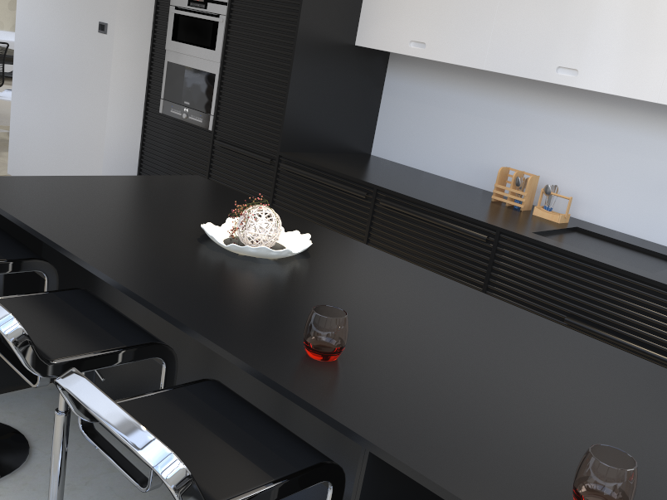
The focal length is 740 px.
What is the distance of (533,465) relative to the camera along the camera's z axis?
1.31 meters

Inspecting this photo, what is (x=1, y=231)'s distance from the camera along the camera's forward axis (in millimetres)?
2425

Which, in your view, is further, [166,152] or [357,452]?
[166,152]

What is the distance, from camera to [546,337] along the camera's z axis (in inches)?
78.1

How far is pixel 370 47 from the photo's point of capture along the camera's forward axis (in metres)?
4.35

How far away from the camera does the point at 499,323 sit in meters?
2.03

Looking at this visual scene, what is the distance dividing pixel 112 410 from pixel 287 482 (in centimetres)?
34

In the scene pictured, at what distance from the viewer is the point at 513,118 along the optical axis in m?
4.12

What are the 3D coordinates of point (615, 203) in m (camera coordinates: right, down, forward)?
(1.46, -0.24, 3.75)

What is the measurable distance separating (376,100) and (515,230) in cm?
176

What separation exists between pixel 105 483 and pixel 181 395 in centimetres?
107

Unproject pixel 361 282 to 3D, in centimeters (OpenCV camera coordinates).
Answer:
(8, 10, 218)

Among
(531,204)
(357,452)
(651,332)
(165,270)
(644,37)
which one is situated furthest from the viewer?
(531,204)

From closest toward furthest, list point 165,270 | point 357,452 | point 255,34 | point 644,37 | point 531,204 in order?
point 357,452, point 165,270, point 644,37, point 531,204, point 255,34

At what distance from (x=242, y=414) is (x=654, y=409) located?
3.04 feet

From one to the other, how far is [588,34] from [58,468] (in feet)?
9.53

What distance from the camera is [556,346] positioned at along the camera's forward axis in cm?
193

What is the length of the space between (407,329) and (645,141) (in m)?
2.35

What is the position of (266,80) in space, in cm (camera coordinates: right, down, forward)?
(-39, -99, 432)

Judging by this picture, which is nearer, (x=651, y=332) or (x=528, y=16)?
(x=651, y=332)

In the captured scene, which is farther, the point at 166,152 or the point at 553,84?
the point at 166,152

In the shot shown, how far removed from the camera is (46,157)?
18.6ft

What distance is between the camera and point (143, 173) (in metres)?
5.27
